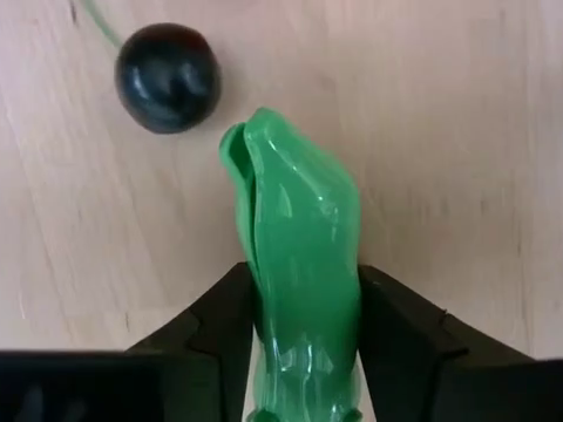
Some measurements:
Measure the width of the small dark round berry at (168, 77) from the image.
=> About 0.024 m.
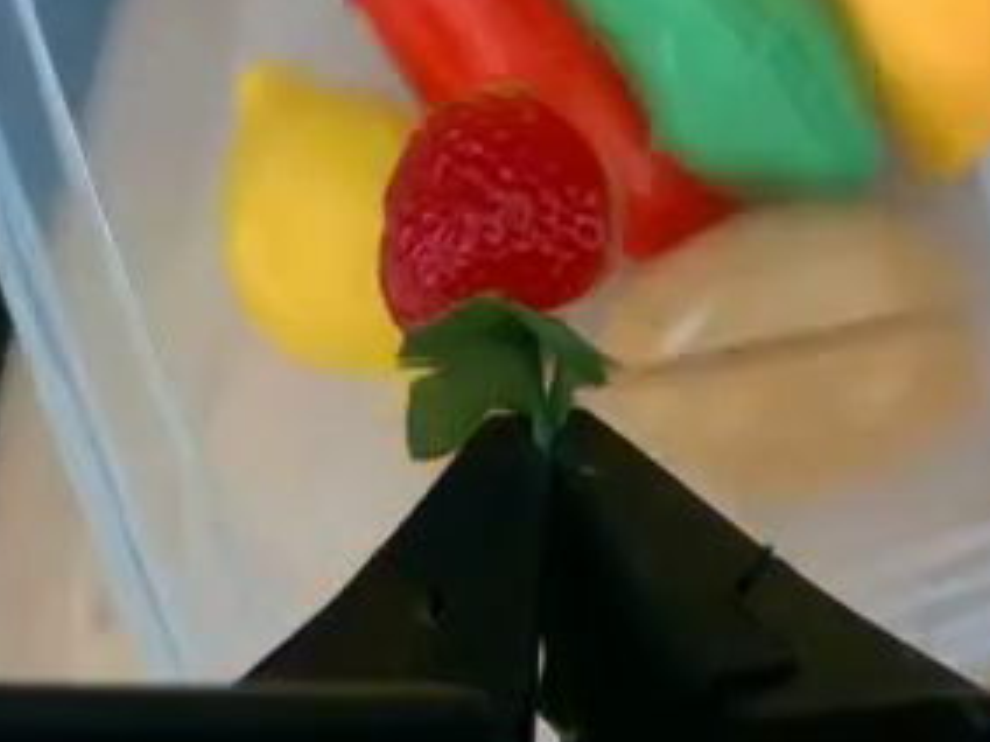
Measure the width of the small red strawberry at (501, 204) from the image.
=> About 0.023 m.
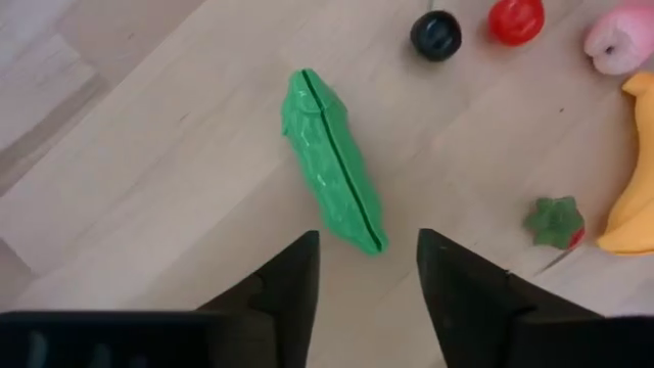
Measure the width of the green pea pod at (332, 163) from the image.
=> About 0.029 m.
